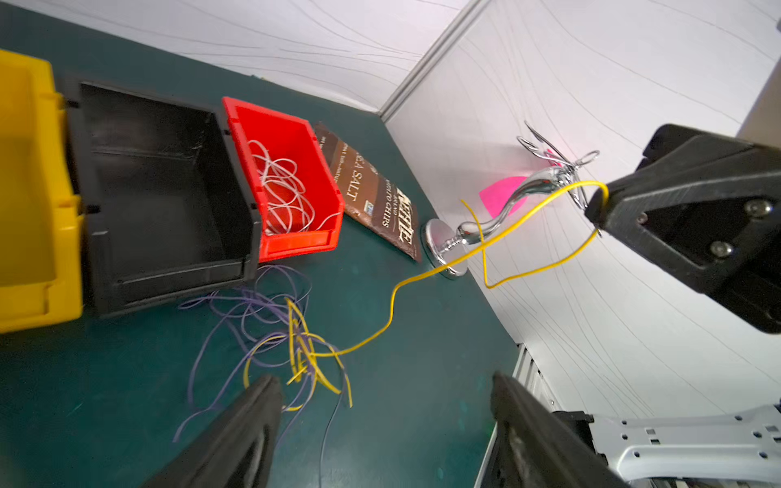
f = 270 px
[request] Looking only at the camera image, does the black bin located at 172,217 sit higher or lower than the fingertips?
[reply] Higher
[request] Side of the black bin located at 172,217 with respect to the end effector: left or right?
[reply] Left
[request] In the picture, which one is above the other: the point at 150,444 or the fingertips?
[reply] The fingertips
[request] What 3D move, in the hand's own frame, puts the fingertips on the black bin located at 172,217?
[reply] 22.5 cm left, then 2.6 cm down, then 20.3 cm forward
